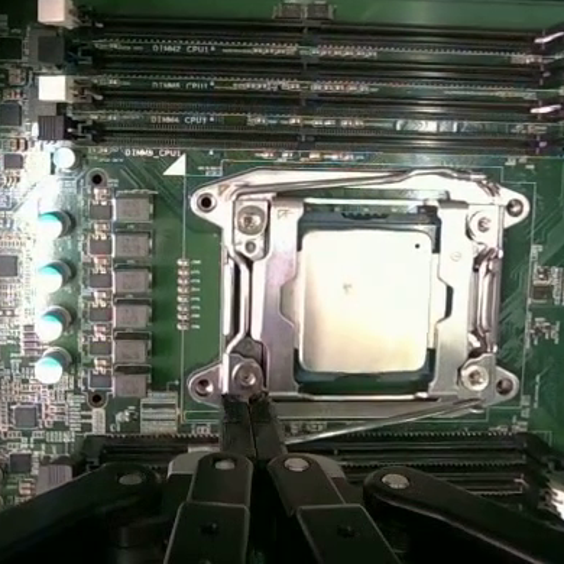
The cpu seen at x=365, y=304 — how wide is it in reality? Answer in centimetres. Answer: 4.1 cm
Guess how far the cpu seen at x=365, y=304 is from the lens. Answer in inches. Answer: 6.7 in
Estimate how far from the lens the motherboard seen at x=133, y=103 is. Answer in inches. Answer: 6.6 in
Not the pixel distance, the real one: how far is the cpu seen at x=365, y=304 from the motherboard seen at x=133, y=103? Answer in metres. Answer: 0.091 m
